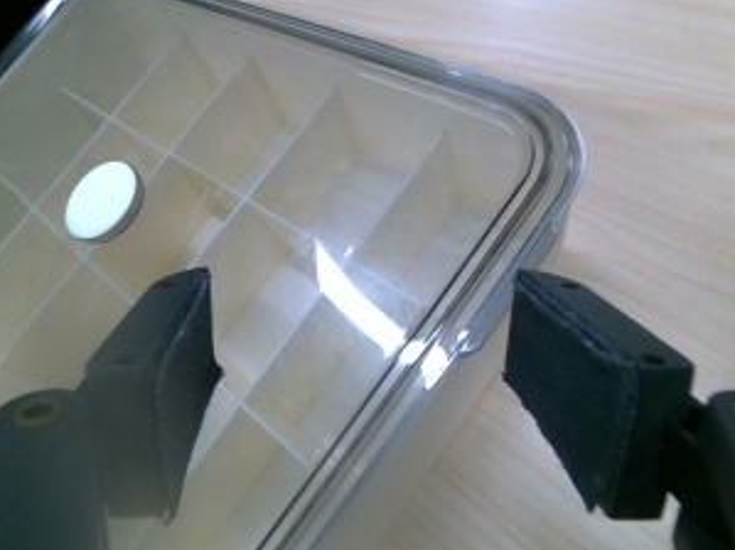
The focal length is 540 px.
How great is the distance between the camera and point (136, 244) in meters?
0.24

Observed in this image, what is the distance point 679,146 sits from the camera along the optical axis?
0.743ft

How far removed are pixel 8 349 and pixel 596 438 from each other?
0.25 meters

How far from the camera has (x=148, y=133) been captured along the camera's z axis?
275mm

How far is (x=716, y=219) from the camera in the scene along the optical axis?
0.692 feet

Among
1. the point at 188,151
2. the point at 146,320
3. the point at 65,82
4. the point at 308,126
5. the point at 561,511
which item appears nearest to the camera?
the point at 146,320

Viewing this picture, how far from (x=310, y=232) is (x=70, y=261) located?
120 millimetres

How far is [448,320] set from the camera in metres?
0.14

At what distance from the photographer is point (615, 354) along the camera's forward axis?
0.07m

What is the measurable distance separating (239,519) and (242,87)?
19.8 centimetres

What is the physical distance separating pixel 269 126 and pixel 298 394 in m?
0.15

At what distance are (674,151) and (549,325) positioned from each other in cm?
17.9

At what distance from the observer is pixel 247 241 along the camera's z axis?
0.753ft

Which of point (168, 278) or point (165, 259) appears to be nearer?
point (168, 278)

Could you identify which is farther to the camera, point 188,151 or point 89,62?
point 89,62

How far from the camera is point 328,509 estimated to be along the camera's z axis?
13.1 cm

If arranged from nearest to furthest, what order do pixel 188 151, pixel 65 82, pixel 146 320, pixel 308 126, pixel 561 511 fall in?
pixel 146 320 < pixel 561 511 < pixel 308 126 < pixel 188 151 < pixel 65 82

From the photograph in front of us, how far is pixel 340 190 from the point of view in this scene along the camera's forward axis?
26.2 centimetres

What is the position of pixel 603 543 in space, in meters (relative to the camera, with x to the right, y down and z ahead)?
(0.076, 0.087, 0.181)

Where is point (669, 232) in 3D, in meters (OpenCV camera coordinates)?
(0.114, -0.016, 0.214)

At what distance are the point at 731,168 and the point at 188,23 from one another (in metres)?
0.25

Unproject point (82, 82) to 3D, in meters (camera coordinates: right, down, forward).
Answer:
(-0.168, -0.114, 0.296)

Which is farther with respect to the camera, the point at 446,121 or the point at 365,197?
the point at 365,197
